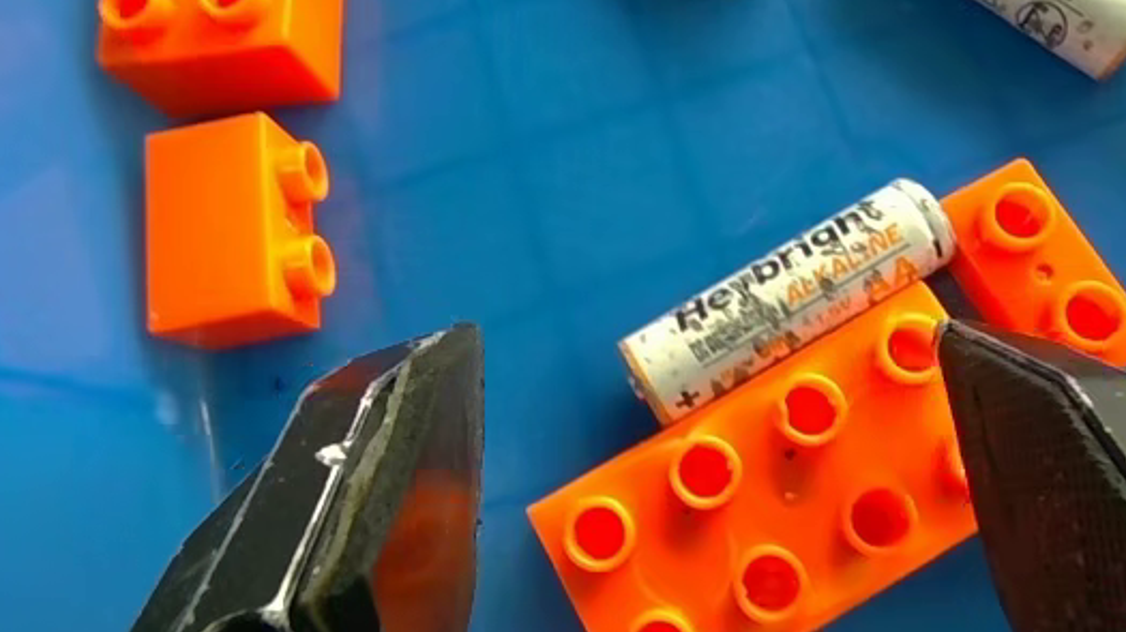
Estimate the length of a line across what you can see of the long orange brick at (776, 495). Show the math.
Physical span ≈ 3.0 cm
Endpoints: (720, 399), (844, 611)
Span in the image = √((844 - 720)² + (611 - 399)²) = 246 px
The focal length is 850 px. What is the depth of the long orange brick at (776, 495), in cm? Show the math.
Depth = focal length × physical span / span in the image = 850 × 3.0 / 246 = 10.4 cm
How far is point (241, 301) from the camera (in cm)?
11.9
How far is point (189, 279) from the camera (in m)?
0.12
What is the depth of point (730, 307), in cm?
11.6
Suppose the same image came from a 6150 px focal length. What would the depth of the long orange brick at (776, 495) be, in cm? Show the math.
Depth = focal length × physical span / span in the image = 6150 × 3.0 / 246 = 75.0 cm
